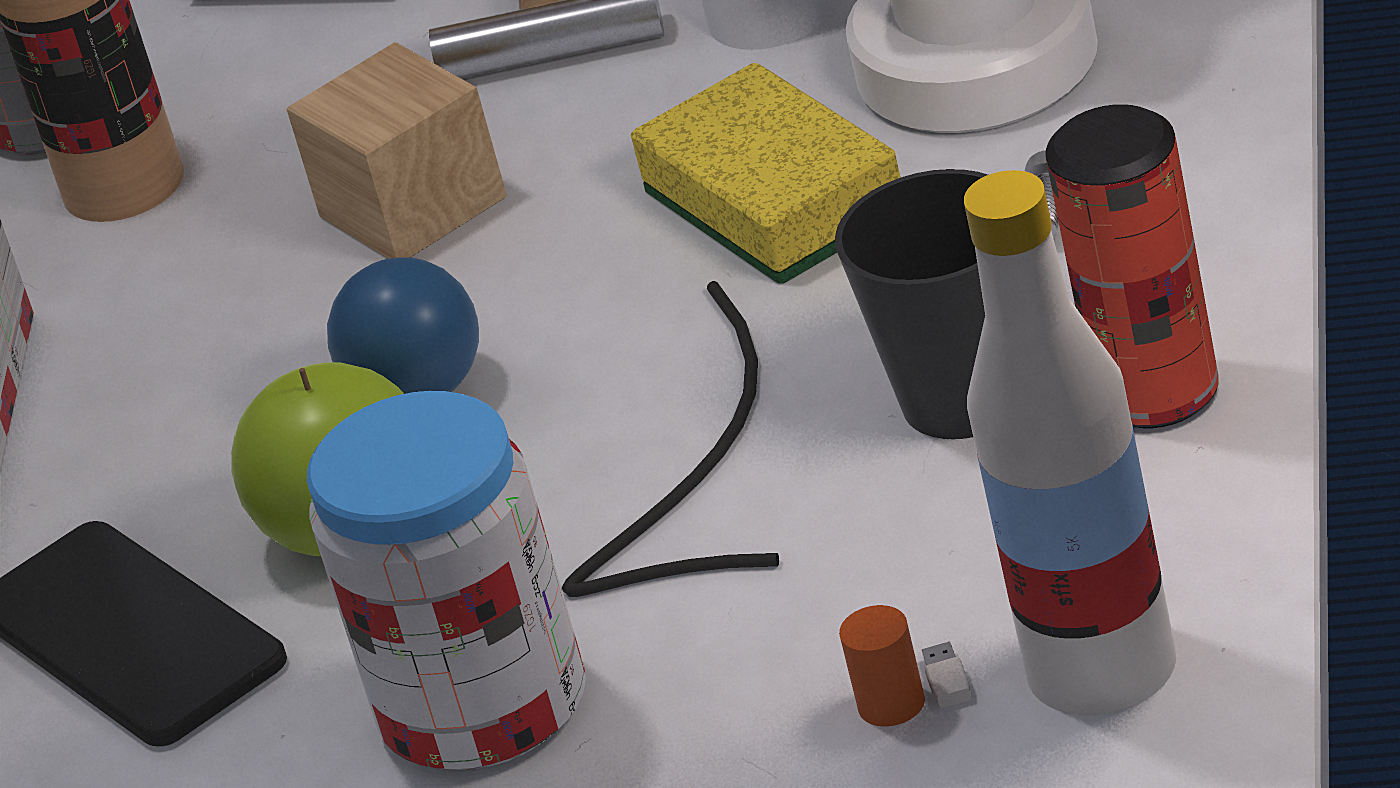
- What gripper opening do I need for the ball? No need to be exact. Spell it out.
- Seven centimetres
- How wide is the cylinder at <882, 665> where the fingers would close on it? No need to be exact. Spell it out.
- Three centimetres
- The bottle at <1060, 470> width? No need to be exact. Spell it out.
- Six centimetres
